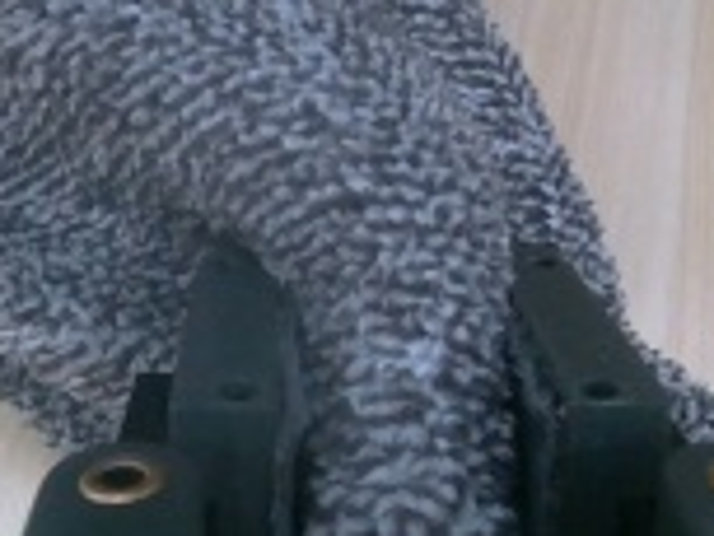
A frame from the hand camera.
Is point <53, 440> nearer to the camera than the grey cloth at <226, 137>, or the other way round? The grey cloth at <226, 137> is the nearer one.
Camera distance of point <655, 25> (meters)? Roughly 0.198 m.
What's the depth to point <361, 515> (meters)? Close to 0.076 m.
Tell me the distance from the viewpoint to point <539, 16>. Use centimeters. Depth: 19.4 cm.
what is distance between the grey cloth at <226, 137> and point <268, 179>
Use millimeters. ~5 mm
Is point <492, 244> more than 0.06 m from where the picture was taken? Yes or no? yes
